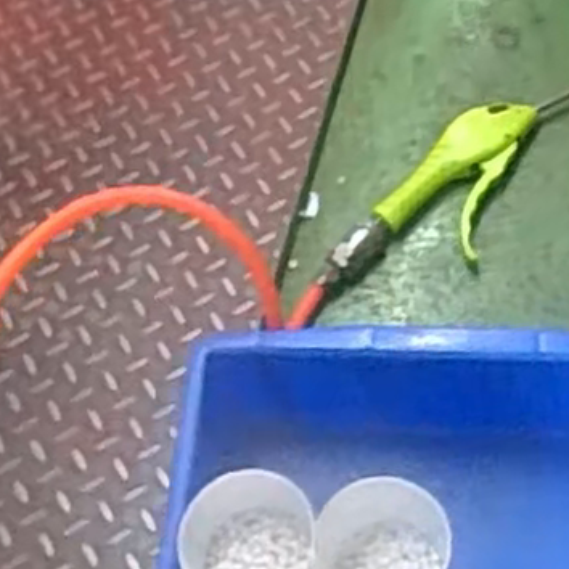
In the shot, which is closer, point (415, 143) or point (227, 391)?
point (227, 391)

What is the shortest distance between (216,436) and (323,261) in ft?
0.41

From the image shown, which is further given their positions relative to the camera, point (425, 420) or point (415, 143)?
point (415, 143)

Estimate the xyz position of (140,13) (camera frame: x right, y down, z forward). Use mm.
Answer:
(-161, -305, 1321)

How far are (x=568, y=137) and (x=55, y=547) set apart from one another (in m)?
0.51

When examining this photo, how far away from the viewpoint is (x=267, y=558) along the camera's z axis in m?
0.60

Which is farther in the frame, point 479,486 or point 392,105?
point 392,105

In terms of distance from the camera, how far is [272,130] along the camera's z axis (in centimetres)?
123.7

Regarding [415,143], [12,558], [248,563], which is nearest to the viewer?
[12,558]

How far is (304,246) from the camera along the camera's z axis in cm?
73.8

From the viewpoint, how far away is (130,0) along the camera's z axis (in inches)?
52.01

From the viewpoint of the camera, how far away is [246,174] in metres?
1.22

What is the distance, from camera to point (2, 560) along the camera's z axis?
34.0cm

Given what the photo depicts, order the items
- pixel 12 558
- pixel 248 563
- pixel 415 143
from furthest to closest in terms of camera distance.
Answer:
pixel 415 143 > pixel 248 563 > pixel 12 558

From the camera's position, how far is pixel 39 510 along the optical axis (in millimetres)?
342

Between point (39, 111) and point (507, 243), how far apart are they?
0.71m

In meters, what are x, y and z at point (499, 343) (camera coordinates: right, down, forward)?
(0.108, 0.030, 0.588)

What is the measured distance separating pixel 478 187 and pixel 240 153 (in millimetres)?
522

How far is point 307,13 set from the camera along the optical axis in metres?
1.29

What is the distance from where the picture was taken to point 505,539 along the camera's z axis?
64.2 centimetres

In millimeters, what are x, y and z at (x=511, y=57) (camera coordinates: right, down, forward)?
(156, -156, 784)

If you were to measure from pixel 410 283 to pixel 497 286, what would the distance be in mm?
53

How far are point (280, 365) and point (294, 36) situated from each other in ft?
2.42
